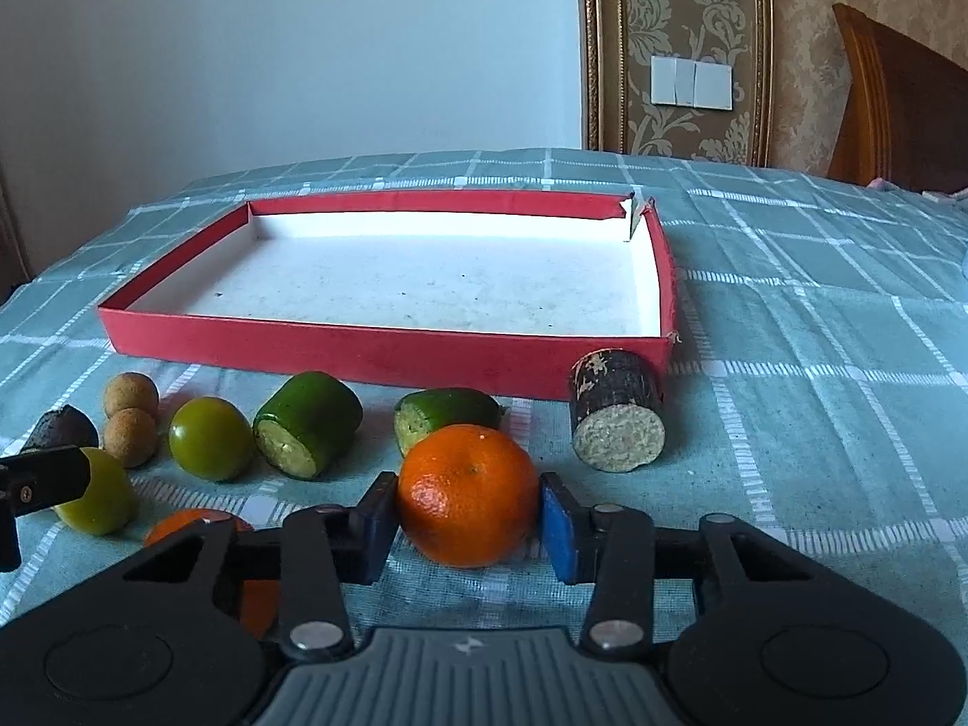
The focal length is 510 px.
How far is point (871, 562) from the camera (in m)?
0.13
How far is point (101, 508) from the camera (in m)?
0.15
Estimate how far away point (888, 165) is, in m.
0.76
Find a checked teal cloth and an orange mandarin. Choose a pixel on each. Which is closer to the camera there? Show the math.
Checked teal cloth: at (815, 386), depth ≈ 21.1 cm
Orange mandarin: at (470, 495), depth ≈ 12.2 cm
Depths: 12.2 < 21.1
Closer: orange mandarin
